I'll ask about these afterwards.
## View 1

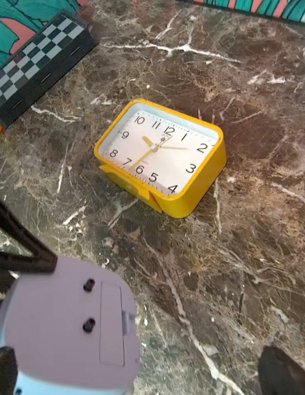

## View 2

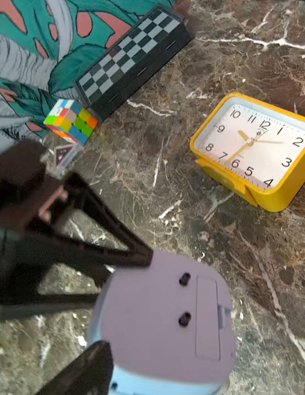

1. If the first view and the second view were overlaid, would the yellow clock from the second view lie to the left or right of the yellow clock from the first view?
right
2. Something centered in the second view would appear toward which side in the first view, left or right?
left
